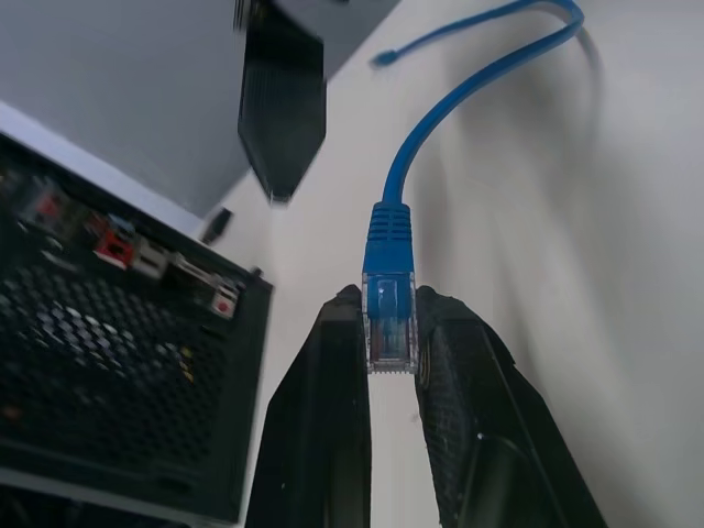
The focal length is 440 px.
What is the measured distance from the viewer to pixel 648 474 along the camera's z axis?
105 millimetres

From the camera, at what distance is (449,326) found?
7.7 cm

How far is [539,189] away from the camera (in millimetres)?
180

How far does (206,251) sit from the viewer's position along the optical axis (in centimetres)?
34.6

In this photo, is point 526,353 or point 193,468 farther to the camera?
point 193,468

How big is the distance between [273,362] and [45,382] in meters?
0.136

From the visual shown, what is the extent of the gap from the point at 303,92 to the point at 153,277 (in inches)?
8.18

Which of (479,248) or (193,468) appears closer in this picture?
(479,248)

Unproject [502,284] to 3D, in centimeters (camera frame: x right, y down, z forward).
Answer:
(5.9, 0.7, 17.1)

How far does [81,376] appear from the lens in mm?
225

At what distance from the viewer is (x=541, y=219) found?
17.2cm

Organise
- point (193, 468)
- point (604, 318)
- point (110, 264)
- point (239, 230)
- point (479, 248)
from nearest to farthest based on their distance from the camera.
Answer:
point (604, 318) → point (479, 248) → point (193, 468) → point (110, 264) → point (239, 230)

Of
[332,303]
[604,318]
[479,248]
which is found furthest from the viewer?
[479,248]

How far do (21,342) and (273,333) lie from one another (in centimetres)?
15.9

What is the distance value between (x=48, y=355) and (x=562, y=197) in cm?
25.4

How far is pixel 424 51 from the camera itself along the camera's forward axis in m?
0.367

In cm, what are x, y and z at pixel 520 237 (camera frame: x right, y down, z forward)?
(6.8, -1.3, 17.6)

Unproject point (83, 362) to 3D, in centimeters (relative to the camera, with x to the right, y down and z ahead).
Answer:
(-14.4, 5.1, 23.0)

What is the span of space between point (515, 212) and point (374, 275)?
11.1cm

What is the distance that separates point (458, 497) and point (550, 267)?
11.5 centimetres

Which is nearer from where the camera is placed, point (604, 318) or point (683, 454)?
point (683, 454)

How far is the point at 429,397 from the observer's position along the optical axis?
0.262 feet

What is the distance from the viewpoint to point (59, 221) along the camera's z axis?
271 mm
